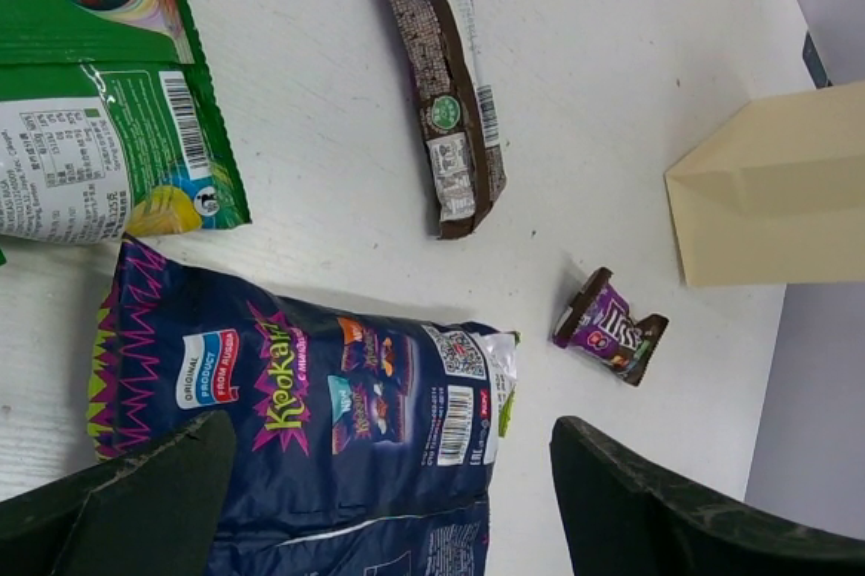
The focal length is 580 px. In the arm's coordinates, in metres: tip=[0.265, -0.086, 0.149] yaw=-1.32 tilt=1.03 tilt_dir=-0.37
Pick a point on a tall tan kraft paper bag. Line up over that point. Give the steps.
Tall tan kraft paper bag: pixel (785, 199)
Spot straight below the gripper: (236, 389)
Offset right in the picture ≈ 0.428 m
Offset up in the picture ≈ 0.108 m
Picture right, in the arm's axes = (cos(yaw), sin(yaw)) = (cos(-1.32), sin(-1.32)) = (0.248, -0.969)
Picture up, in the arm's axes = (-sin(yaw), cos(yaw)) = (0.969, 0.248)
Move = offset right × picture right + offset up × picture up = 0.428 × (0.248, -0.969) + 0.108 × (0.969, 0.248) = (0.211, -0.388) m
Target = tip + move = (0.265, -0.086) + (0.211, -0.388) = (0.476, -0.474) m
Length of the move = √(0.211² + (-0.388)²) = 0.442 m
Lined up before moving (within 0.02 m)? 0.442 ≥ 0.02, so no
